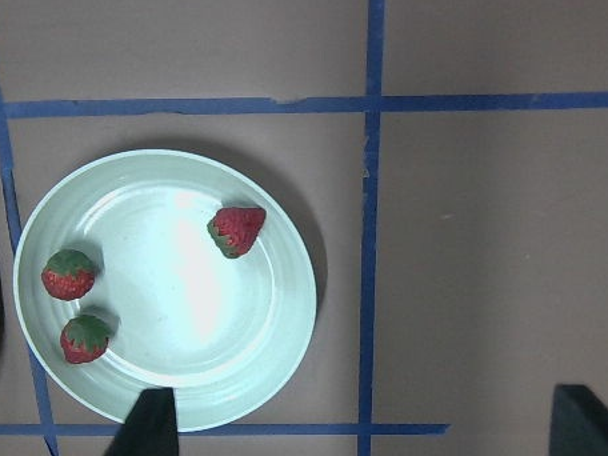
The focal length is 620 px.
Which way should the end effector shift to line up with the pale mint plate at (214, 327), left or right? left
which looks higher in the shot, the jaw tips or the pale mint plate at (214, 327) the pale mint plate at (214, 327)
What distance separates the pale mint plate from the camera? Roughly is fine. approx. 17 inches
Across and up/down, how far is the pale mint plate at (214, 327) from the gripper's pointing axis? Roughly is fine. 3 inches to the left and 3 inches down
